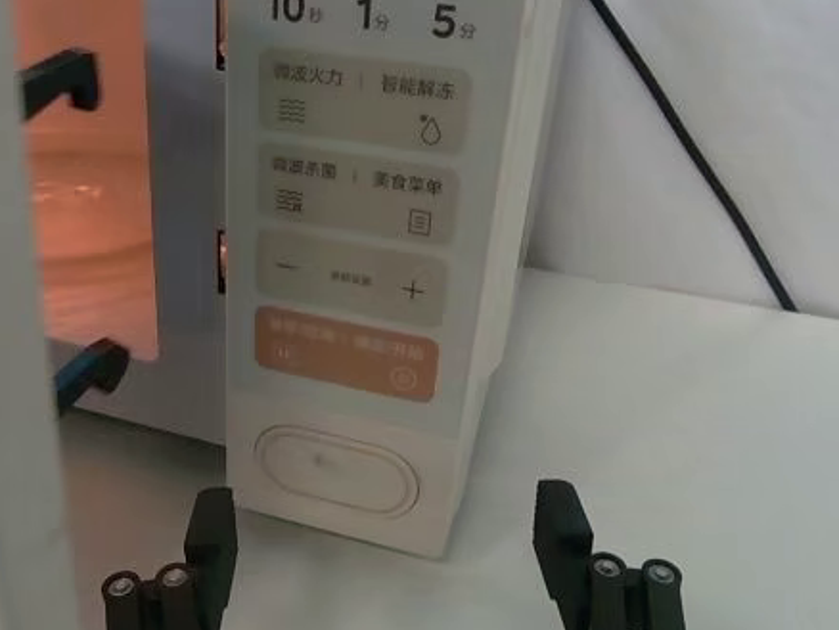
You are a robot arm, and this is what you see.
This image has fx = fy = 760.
the button estimated length (cm) = 5.6
lens-to-button distance (cm) = 25.1
